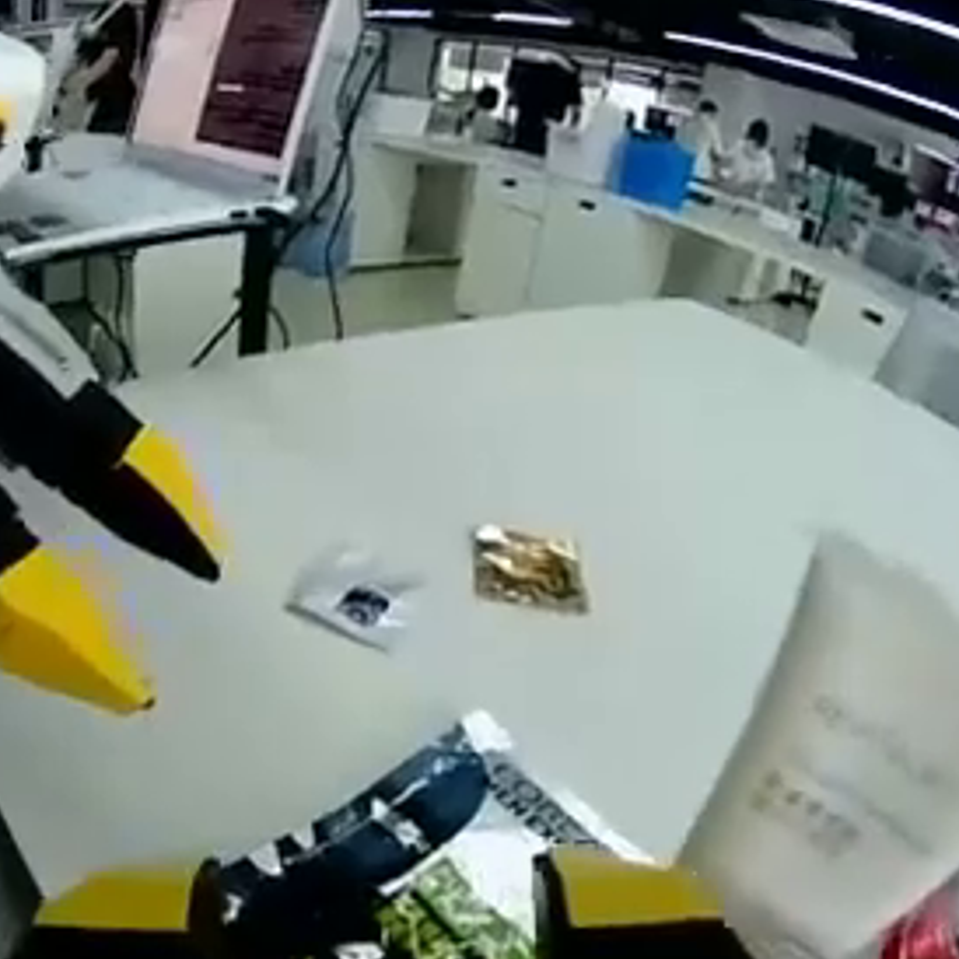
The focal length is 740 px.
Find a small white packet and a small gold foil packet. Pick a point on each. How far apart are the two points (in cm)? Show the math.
Small white packet: pixel (344, 589), depth ≈ 37.5 cm
Small gold foil packet: pixel (523, 568), depth ≈ 41.0 cm
Difference across the image ≈ 9.9 cm
Depth difference = 41.0 - 37.5 = 3.5 cm
Straight-line distance = √(difference across the image² + depth difference²) = √(9.9² + 3.5²) = 10.5 cm
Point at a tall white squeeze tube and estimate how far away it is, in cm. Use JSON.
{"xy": [897, 736], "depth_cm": 9.5}
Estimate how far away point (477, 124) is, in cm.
370.4
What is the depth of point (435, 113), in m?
3.472
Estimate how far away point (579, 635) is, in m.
0.367
